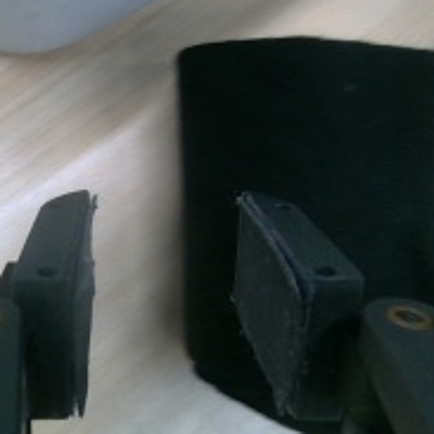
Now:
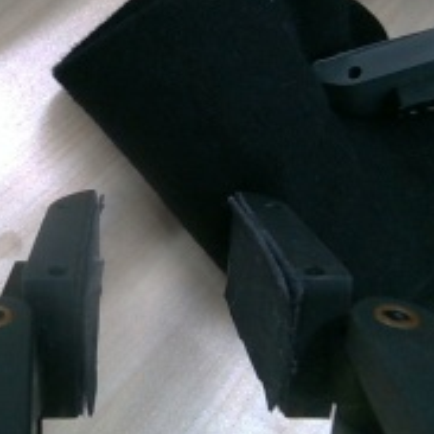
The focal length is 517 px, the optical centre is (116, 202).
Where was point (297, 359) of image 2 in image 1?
on the gripper
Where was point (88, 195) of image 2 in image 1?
on the gripper
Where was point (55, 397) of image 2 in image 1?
on the gripper
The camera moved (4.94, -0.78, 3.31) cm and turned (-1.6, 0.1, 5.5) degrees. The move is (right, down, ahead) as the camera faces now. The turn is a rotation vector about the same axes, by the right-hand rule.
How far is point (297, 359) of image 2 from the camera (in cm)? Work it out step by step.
Same point in image 1: it moves with the camera, so can't triangulate
Estimated depth ≈ 7.5 cm
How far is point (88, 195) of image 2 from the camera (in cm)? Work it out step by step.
Same point in image 1: it moves with the camera, so can't triangulate
Estimated depth ≈ 10.1 cm
